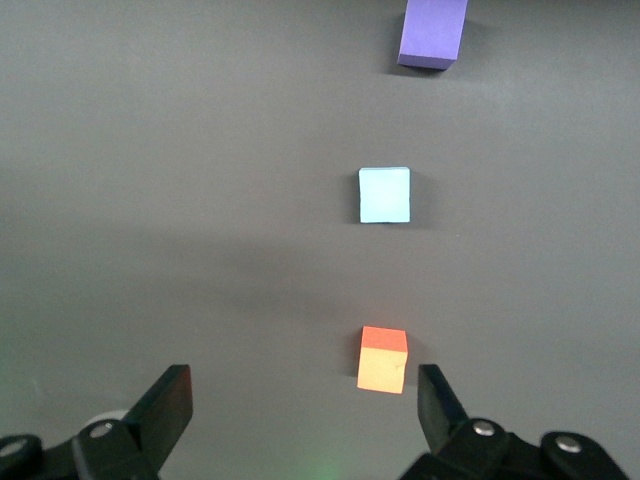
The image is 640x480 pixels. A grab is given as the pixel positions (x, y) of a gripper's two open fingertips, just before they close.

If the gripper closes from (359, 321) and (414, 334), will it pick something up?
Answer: No

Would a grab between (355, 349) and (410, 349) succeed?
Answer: Yes

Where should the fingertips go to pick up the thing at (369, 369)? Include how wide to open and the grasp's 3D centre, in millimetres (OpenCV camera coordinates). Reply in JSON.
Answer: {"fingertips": [[353, 354], [410, 361]], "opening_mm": 80, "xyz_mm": [82, 163, 543]}

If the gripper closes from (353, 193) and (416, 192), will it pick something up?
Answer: Yes

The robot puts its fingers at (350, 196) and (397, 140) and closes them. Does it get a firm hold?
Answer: No

